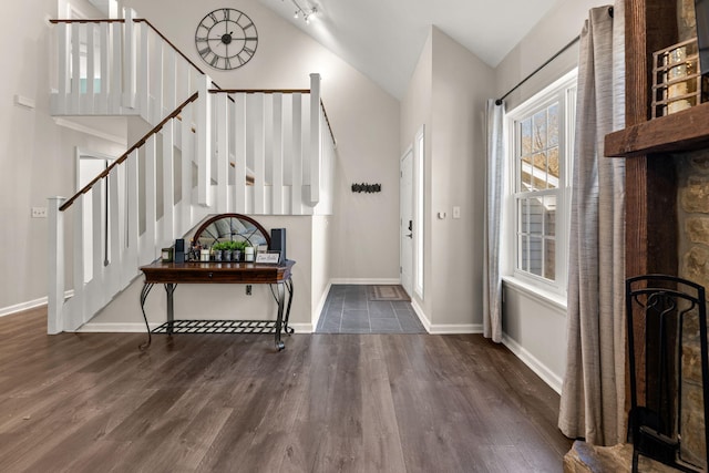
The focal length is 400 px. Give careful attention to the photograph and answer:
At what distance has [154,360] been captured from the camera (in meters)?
3.08

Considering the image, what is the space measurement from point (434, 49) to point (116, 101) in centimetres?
369

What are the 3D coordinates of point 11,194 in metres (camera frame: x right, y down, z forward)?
(-3.91, -0.48, 4.59)

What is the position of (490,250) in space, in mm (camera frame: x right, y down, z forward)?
(1176, 125, 3486)

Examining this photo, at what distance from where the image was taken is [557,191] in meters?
2.80

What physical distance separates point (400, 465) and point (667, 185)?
1.56 metres

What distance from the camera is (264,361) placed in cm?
307

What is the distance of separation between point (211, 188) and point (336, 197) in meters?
2.77

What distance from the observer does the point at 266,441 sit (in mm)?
1972

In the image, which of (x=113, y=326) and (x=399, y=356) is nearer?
(x=399, y=356)

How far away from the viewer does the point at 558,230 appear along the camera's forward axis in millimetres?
2770

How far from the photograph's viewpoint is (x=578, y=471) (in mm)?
1319

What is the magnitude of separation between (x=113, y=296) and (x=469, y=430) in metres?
3.33

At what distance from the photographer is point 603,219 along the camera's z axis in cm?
185

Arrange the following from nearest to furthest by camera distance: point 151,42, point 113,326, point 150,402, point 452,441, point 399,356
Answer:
1. point 452,441
2. point 150,402
3. point 399,356
4. point 113,326
5. point 151,42

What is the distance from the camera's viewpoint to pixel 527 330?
3.06 meters

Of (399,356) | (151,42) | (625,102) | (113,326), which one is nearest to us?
(625,102)

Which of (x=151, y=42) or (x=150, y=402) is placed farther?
(x=151, y=42)

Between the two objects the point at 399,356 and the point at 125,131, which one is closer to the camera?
the point at 399,356

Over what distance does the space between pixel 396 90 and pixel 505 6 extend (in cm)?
311

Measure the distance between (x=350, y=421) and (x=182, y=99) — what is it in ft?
18.8

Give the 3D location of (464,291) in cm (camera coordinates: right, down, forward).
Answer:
(104, 52, 380)

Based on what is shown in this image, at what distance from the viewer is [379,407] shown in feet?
7.66
